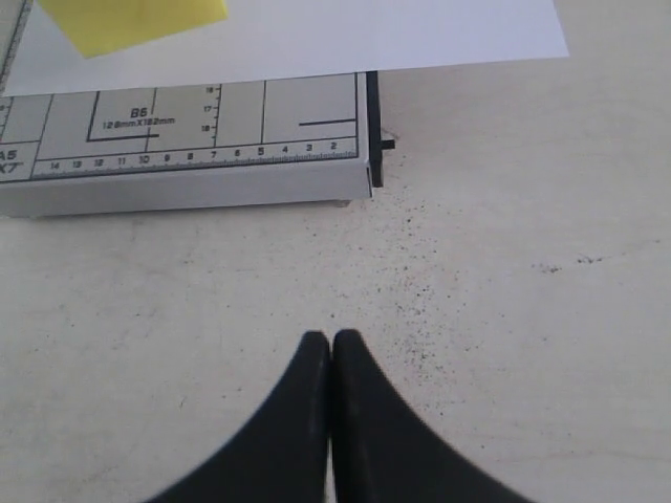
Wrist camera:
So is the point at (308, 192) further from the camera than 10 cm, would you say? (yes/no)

yes

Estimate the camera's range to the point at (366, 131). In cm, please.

Close to 20.9 cm.

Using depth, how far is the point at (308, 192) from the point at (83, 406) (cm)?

Just about 13.1 cm.

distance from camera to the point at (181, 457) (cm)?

I'd estimate 20.5 cm.

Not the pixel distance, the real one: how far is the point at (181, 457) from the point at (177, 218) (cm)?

Straight line: 10.6 cm.

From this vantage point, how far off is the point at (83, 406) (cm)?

21.9 cm.

